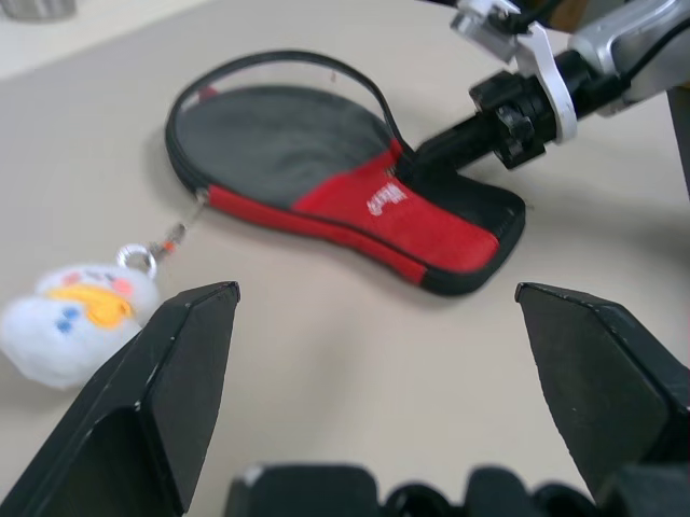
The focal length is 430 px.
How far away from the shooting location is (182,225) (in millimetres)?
269

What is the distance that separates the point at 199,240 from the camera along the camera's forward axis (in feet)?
0.86

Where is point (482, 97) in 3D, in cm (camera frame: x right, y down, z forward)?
(8.9, -10.7, 27.3)

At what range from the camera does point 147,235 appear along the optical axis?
26.1cm

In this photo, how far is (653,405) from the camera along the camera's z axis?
0.06 m

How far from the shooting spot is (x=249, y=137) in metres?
0.32

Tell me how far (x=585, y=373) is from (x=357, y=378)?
14.2 centimetres

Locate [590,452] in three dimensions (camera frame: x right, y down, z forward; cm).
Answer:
(4.3, 3.3, 7.4)

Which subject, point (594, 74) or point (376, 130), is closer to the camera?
point (594, 74)

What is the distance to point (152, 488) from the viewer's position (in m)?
0.06

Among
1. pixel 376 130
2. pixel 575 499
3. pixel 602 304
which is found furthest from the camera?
pixel 376 130

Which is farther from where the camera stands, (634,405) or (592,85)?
(592,85)

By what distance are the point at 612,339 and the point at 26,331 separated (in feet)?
0.64

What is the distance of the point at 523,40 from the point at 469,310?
166 mm

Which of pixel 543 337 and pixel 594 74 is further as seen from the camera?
pixel 594 74

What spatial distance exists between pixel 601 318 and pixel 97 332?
0.582ft

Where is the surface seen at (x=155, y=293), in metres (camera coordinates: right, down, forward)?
(-0.091, 0.015, 0.205)

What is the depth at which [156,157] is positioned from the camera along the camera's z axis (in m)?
0.32

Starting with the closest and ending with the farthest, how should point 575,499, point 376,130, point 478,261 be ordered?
point 575,499
point 478,261
point 376,130

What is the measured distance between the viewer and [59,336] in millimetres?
167

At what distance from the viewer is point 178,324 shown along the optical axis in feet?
0.23

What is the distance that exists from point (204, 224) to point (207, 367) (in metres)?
0.21

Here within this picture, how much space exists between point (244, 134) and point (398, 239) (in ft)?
0.52
